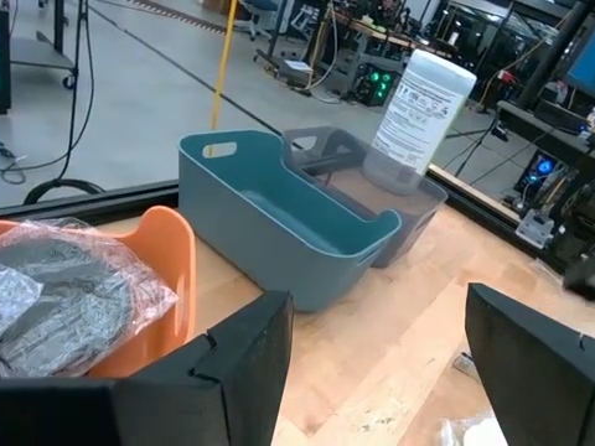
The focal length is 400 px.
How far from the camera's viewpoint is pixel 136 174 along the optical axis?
203.8 cm

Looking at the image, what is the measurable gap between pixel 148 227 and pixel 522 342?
25.5 cm

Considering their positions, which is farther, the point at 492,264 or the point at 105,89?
the point at 105,89

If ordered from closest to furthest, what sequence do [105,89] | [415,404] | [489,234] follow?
[415,404] < [489,234] < [105,89]

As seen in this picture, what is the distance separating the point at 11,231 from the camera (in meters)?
0.260

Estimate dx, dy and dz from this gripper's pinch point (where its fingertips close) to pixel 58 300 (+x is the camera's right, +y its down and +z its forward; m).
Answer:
(-0.153, 0.023, 0.128)

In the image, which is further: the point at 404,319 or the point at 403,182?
the point at 403,182

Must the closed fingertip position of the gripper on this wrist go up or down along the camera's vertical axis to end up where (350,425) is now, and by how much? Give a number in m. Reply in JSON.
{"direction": "down", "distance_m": 0.120}

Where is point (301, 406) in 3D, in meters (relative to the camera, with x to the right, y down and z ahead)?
(0.003, 0.127, 0.276)

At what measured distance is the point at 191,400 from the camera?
0.169 ft

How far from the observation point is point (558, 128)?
106.9 centimetres

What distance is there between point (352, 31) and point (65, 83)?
3.090 m

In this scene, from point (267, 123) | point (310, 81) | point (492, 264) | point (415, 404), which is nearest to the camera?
point (415, 404)

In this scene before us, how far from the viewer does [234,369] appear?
64mm

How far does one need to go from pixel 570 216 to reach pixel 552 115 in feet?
2.104

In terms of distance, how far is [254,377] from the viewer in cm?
7.4

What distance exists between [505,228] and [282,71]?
3.993 metres

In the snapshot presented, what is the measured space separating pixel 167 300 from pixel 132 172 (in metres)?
1.931

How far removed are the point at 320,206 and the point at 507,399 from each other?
376 millimetres

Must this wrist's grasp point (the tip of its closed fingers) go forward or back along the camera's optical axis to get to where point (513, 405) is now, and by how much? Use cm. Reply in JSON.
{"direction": "back", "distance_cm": 3.2}

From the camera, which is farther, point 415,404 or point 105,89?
point 105,89

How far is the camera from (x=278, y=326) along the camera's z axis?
0.086 m

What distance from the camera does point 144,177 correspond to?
2027 mm

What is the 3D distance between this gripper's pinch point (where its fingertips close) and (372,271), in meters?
0.345

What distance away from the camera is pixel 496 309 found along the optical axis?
0.083 meters

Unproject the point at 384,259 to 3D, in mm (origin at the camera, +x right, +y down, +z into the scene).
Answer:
(100, 41, 448)

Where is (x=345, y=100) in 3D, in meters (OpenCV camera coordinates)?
(0.554, -1.398, 4.580)
